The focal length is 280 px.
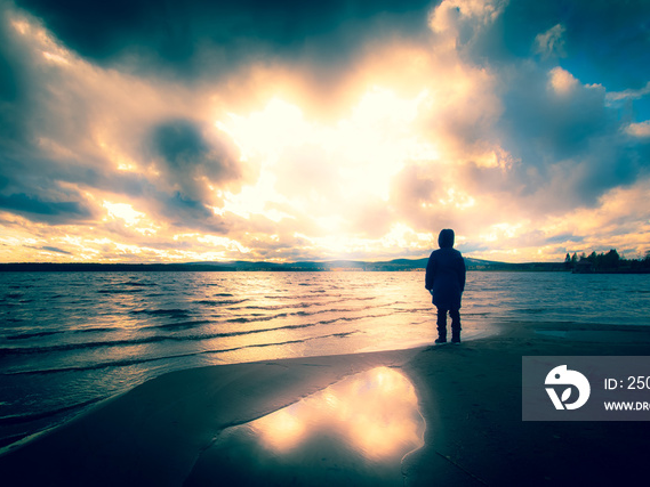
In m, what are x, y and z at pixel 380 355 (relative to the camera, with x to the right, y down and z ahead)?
(1.45, 2.87, 6.94)

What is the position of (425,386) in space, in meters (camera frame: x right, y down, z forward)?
(1.78, 2.53, 4.75)

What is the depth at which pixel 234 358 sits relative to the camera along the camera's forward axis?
7445mm

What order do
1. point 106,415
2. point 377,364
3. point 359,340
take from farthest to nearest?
point 359,340
point 377,364
point 106,415

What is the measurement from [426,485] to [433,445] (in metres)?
0.65

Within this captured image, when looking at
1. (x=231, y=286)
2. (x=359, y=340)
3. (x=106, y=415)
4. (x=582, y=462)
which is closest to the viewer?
(x=582, y=462)

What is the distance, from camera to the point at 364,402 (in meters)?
4.33

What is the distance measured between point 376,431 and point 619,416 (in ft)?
10.4

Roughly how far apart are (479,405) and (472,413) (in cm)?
32

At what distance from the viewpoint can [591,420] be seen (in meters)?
3.29

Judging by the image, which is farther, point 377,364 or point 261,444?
point 377,364

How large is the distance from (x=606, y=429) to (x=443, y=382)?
7.06ft

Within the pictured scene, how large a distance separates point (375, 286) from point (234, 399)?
135 ft

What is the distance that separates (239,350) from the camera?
27.3 ft

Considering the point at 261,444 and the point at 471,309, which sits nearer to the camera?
the point at 261,444

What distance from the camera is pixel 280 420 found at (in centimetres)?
392

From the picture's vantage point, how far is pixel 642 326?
9.64 meters

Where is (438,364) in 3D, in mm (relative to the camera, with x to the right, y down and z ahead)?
(2488, 2668, 5887)

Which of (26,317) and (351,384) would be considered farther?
(26,317)

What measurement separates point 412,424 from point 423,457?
2.62 feet

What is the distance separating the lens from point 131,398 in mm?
4949

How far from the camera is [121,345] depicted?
29.9 feet

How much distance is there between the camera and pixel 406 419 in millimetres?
3683
